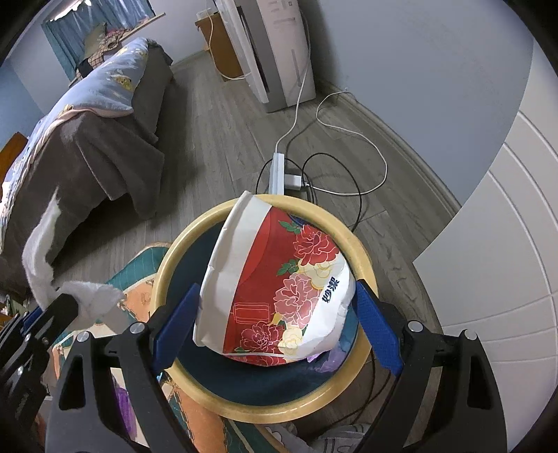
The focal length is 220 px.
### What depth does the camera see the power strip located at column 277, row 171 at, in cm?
54.1 cm

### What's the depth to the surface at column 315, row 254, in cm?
11.0 cm

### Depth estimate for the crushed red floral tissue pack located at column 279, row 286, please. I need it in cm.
10.9 cm

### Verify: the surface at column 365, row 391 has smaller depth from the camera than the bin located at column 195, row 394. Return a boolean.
false

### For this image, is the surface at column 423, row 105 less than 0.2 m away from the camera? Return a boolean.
false

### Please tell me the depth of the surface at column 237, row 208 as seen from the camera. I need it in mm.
111 mm

